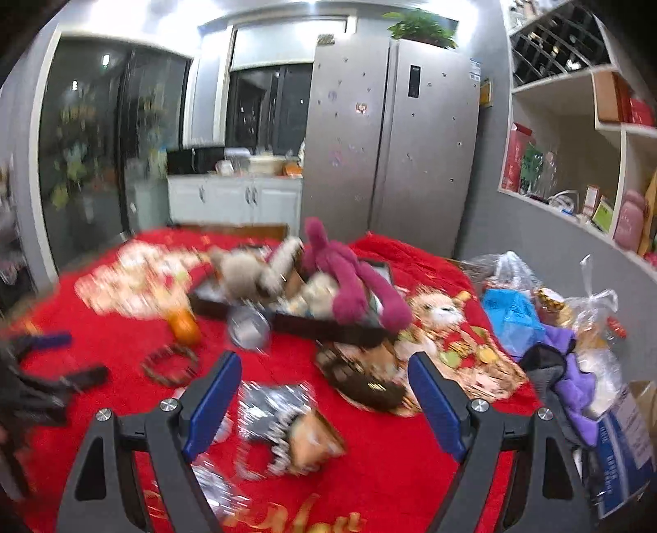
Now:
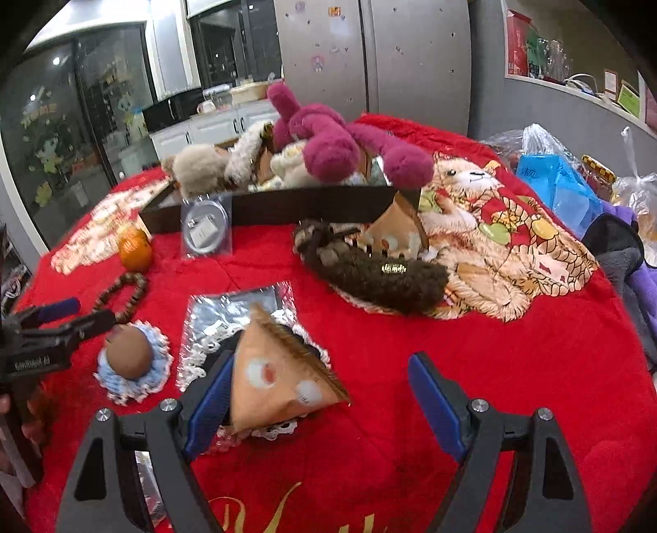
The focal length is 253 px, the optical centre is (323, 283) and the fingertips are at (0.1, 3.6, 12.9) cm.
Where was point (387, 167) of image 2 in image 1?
[383, 317]
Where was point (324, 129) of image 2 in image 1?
[345, 280]
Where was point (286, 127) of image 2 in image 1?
[314, 258]
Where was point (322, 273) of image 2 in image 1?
[332, 381]
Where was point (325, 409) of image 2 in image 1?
[333, 459]
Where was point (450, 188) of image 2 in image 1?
[424, 320]
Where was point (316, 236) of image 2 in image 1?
[333, 360]
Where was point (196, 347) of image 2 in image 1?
[251, 418]
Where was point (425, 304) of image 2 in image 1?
[390, 405]
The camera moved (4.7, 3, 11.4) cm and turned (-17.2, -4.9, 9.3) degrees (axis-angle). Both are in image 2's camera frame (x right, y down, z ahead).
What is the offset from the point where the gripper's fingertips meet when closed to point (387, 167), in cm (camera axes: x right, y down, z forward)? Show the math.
Same point in image 1: (383, 317)
Lens distortion: too large to triangulate
Estimated depth ~ 18.2 cm
Right of the camera ~ 5.1 cm
Down from the camera ~ -9.3 cm
From the fingertips = (right, down, depth) - fingertips = (5.1, -9.3, 18.2) - (0.1, 3.6, 12.9) = (5.0, -12.9, 5.3) cm
Would the fingertips close on that exact spot? no
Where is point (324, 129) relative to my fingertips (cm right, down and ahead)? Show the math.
Same point in image 1: (345, 280)
Lens distortion: too large to triangulate
Estimated depth ~ 19.6 cm
Right of the camera ~ 0.0 cm
Down from the camera ~ -13.8 cm
From the fingertips = (right, down, depth) - fingertips = (0.0, -13.8, 19.6) - (0.1, 3.6, 12.9) = (-0.1, -17.4, 6.7) cm
Would the fingertips close on that exact spot? no
